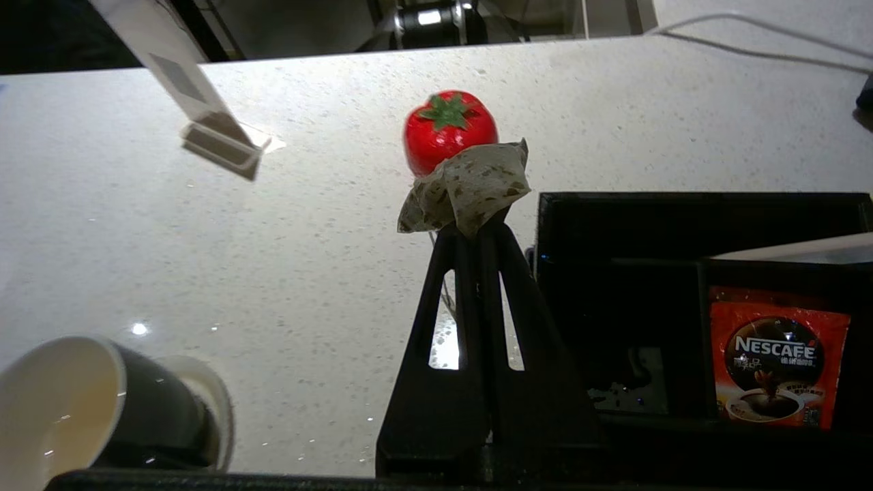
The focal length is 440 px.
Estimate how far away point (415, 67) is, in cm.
44.7
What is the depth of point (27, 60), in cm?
60.5
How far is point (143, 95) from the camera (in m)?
0.501
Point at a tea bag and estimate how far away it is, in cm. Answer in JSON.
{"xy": [474, 185], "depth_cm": 10.5}
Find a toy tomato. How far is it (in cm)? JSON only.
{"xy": [450, 125], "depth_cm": 31.6}
